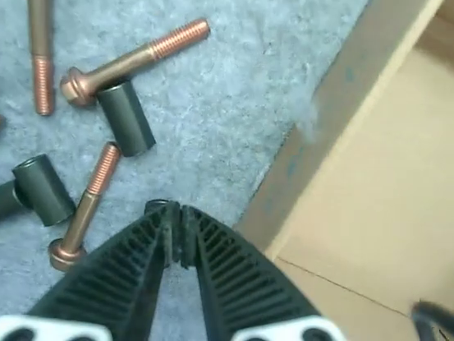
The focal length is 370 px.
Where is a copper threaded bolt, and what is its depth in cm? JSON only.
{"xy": [78, 85], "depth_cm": 17.2}
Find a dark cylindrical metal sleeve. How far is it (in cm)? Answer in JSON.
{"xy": [120, 104], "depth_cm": 17.4}
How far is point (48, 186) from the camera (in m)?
0.188
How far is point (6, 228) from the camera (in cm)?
21.0
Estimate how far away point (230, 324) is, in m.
0.080
